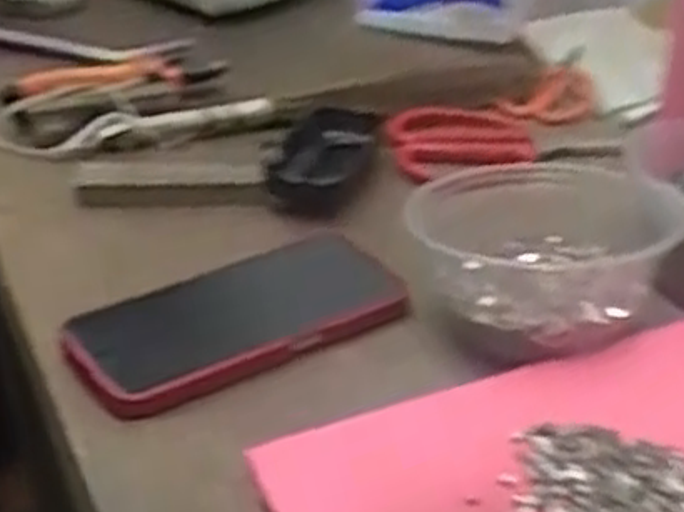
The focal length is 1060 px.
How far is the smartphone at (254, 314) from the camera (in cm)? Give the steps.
Edges: (76, 376), (388, 270)
True size across the line of sight ≈ 17.0 cm
Size in the image = √((388 − 76)² + (376 − 270)²) = 330 px
Distance from the camera = focal length × true size ÷ size in the image = 1060 × 17.0 ÷ 330 = 54.6 cm
